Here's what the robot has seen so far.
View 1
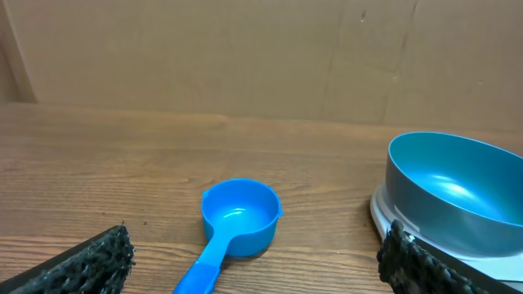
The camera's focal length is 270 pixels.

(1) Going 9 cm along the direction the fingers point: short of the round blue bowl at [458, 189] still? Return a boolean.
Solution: True
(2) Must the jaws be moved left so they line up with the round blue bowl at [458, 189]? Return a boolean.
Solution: False
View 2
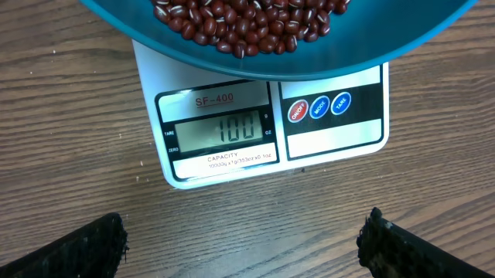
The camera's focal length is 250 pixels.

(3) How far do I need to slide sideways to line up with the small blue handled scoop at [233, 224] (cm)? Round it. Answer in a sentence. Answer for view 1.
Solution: I need to move sideways to line up with the small blue handled scoop at [233, 224], and the move is 3 cm to the left.
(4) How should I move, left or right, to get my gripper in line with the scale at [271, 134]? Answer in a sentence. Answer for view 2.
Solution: The scale at [271, 134] is positioned to the gripper's right.
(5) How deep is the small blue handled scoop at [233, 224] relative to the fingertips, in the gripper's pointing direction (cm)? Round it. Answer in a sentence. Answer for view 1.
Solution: Along where the gripper points, the separation between its tips and the small blue handled scoop at [233, 224] is 18 cm.
